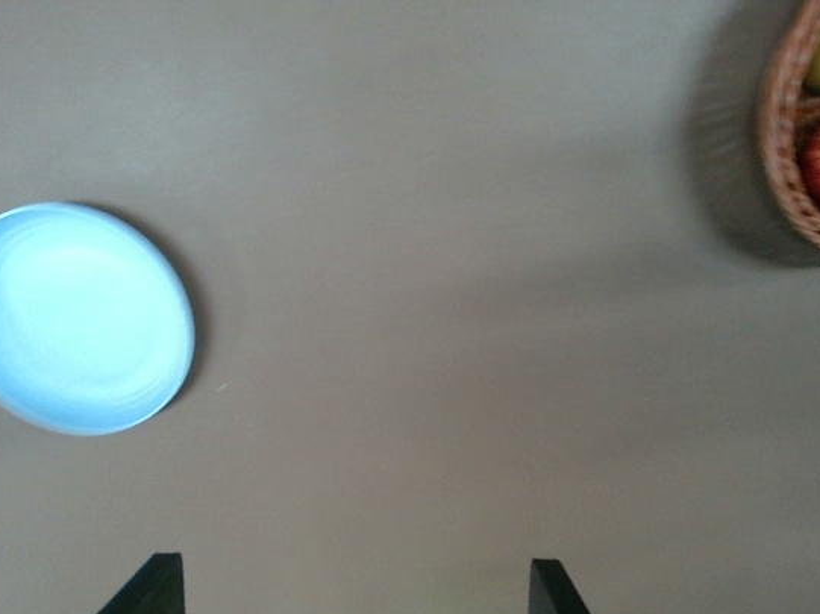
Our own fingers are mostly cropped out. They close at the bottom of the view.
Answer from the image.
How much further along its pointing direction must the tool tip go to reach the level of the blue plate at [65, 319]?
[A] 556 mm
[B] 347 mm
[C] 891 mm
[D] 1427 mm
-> B
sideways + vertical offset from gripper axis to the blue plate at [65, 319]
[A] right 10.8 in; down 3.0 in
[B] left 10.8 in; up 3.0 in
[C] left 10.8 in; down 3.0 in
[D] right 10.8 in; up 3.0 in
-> B
